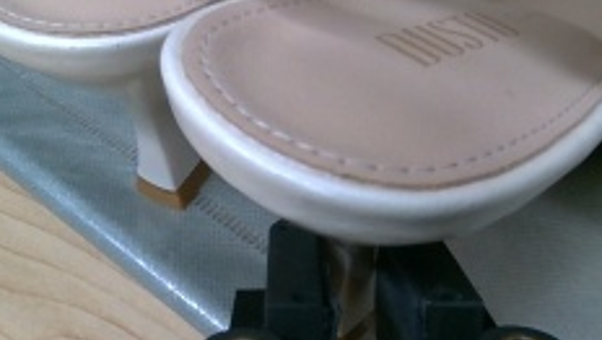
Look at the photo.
Give me the range from the camera to the surface at 42,258. Answer in cm. 15.5
Is it the surface at 574,336 or the surface at 118,206 that's farther from the camera? surface at 118,206
What's the camera depth reading for the surface at 110,234? Answer in cm. 15.3
Looking at this photo, what's the depth of the surface at 169,190? Answer in cm. 15.4
How far does the camera sit from the surface at 502,250? Answer in cm. 14.4
need distance the surface at 574,336 to the surface at 502,250
Answer in cm. 2.7
